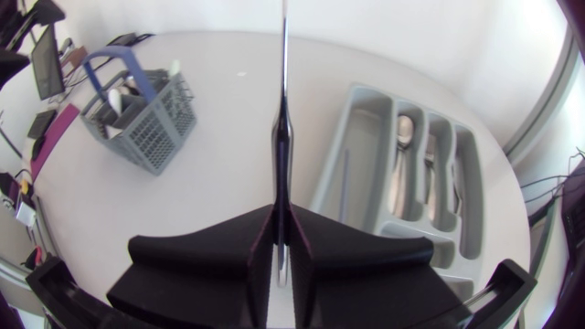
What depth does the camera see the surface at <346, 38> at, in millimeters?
560mm
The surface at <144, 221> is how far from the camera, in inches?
10.5in
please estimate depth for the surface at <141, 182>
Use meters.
0.309m
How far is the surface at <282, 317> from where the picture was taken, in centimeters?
19.6cm
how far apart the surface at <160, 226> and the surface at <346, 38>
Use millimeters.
679mm
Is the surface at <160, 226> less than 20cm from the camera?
No
